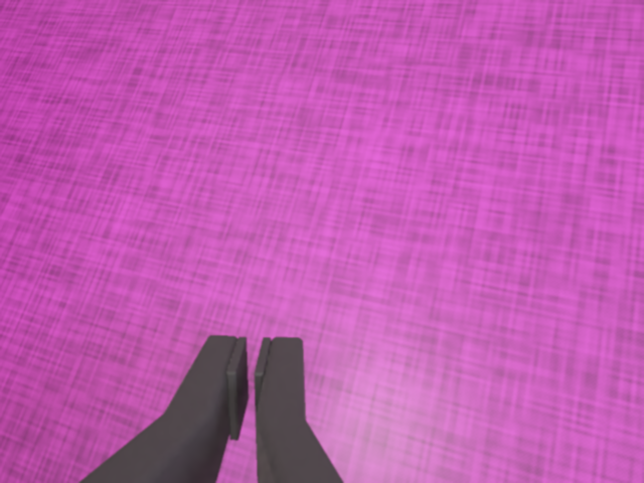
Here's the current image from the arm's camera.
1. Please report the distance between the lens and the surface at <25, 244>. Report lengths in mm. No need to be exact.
172 millimetres
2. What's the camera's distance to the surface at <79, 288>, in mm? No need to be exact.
161 millimetres
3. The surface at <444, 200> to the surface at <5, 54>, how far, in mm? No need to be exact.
214 millimetres
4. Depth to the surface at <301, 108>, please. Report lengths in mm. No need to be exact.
165 millimetres
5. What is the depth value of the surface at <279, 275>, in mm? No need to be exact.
146 millimetres
